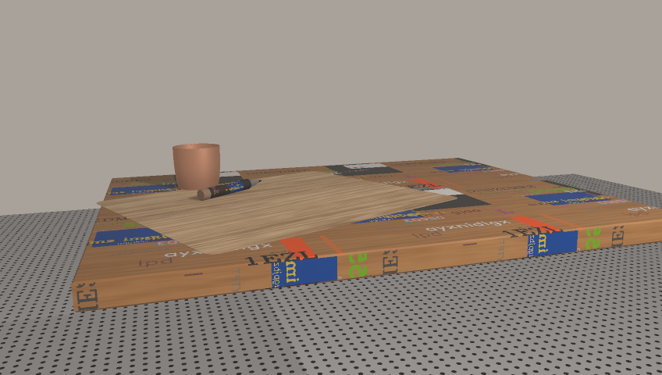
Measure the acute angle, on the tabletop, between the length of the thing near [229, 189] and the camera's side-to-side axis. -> 57°
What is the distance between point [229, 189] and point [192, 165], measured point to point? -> 8.3 cm
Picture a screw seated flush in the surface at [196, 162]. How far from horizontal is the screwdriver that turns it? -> 2°
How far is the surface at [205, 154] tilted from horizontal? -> 90°
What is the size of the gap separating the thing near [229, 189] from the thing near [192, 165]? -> 4.5 cm
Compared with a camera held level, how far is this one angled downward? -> 11°
